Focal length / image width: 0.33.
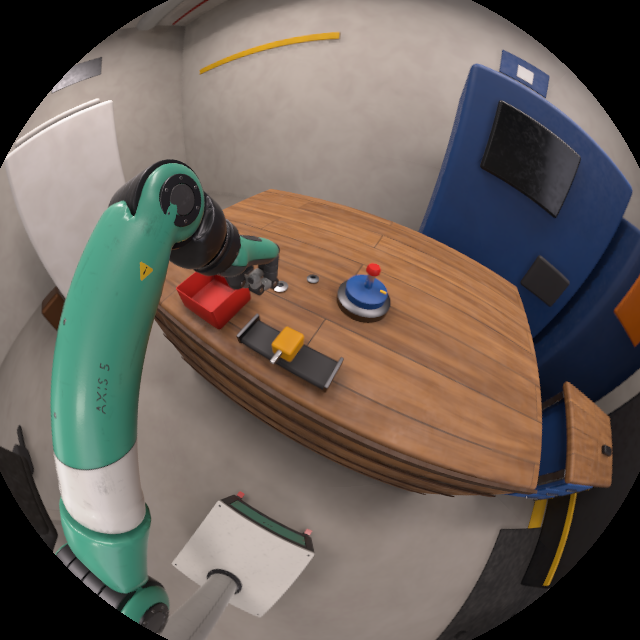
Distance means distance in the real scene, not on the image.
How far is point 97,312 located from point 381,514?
4.549ft

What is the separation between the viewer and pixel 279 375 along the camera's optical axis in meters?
0.428

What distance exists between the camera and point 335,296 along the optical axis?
23.13 inches

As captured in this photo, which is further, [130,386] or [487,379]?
[487,379]

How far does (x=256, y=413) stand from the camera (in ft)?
3.049

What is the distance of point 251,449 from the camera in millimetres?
999

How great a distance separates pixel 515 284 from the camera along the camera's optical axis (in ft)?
3.183

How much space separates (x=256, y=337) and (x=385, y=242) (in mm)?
662

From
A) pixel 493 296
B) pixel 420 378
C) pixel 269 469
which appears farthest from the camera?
pixel 269 469

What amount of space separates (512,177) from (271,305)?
131.1cm

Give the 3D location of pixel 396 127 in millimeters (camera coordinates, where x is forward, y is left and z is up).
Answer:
(1527, -825, 2075)

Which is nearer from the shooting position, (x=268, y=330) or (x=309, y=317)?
(x=268, y=330)

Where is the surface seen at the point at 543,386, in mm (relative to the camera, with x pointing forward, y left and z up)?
(1052, -1948, -580)

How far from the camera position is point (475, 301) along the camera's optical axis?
2.153ft

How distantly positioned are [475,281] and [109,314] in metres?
1.048

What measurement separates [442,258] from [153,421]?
1.874 meters

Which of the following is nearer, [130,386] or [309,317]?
[130,386]

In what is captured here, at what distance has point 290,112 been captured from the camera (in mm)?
1810

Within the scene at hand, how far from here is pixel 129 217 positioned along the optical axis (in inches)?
3.25

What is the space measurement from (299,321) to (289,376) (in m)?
0.147

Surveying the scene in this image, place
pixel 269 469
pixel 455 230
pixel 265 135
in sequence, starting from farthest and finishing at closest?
1. pixel 265 135
2. pixel 455 230
3. pixel 269 469

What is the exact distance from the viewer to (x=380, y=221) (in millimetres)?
960

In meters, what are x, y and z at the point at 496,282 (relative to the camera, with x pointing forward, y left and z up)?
(0.779, -0.860, 0.183)
